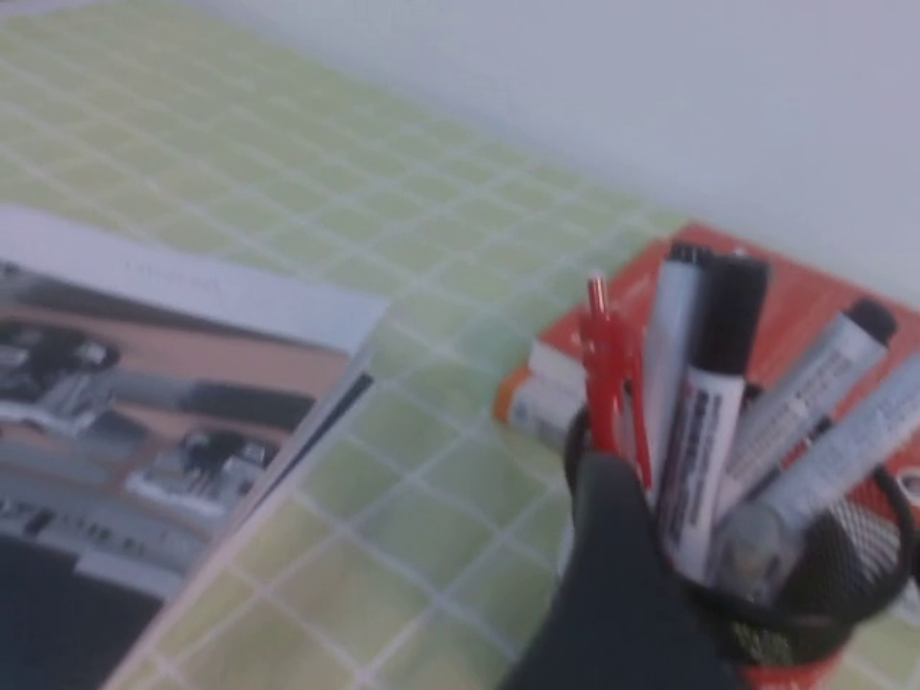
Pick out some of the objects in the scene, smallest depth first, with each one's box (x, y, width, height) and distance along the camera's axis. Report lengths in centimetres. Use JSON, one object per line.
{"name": "white marker", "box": [658, 256, 110, 326], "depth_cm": 23.9}
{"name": "white marker", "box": [714, 299, 183, 224], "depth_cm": 23.9}
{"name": "red pen", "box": [579, 275, 72, 214], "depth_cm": 24.1}
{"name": "white marker", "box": [643, 242, 70, 265], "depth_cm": 24.6}
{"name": "magazine", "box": [0, 207, 387, 483], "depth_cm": 34.8}
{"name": "red book", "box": [528, 223, 392, 295], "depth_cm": 47.6}

